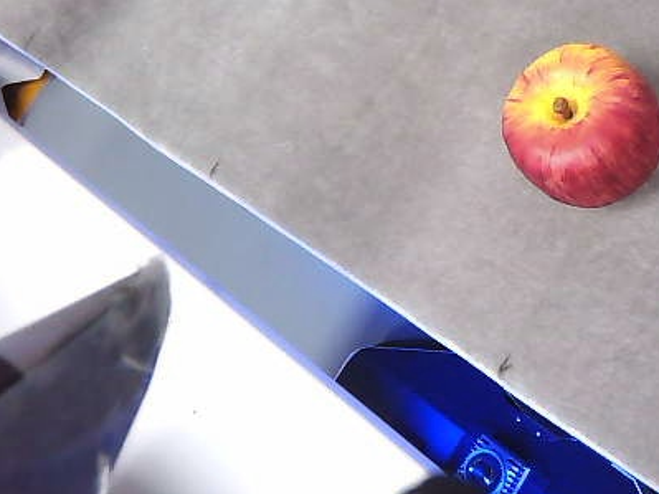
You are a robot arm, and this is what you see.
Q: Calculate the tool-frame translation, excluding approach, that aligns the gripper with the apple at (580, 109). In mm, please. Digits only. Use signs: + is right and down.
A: 65, 32
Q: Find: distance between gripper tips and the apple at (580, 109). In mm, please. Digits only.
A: 202
